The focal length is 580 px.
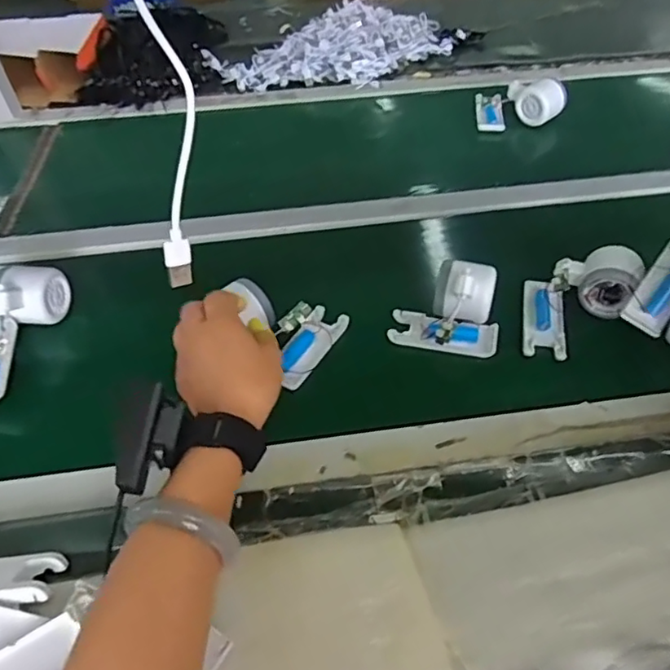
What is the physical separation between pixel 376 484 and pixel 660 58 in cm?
96.0

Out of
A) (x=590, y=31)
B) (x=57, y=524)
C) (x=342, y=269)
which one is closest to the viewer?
(x=57, y=524)

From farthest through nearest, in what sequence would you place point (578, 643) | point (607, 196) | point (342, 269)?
point (342, 269) > point (607, 196) > point (578, 643)

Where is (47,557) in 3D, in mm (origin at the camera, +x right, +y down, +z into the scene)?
(-209, 162, 434)

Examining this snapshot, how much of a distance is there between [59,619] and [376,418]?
53.3cm

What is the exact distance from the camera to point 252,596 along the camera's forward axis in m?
0.39

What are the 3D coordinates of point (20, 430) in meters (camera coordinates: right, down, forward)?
(-0.308, 0.094, 0.585)

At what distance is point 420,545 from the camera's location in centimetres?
42.2

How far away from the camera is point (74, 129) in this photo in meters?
0.91

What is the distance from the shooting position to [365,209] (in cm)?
74.4

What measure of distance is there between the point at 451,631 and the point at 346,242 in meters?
0.56

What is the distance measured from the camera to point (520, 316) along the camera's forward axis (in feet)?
1.92

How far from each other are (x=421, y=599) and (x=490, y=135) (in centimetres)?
67.6

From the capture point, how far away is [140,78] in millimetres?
980

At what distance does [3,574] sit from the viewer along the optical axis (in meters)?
0.42

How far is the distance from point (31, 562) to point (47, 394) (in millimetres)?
230

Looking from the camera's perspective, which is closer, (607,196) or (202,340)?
(202,340)

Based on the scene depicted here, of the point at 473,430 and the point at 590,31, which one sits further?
the point at 590,31

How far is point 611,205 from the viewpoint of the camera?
710 mm

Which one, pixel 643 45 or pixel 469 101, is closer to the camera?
pixel 469 101

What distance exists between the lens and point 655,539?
425 mm

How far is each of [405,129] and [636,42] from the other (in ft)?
2.45

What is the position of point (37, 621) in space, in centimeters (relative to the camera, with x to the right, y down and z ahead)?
(-19.7, 19.0, 39.5)
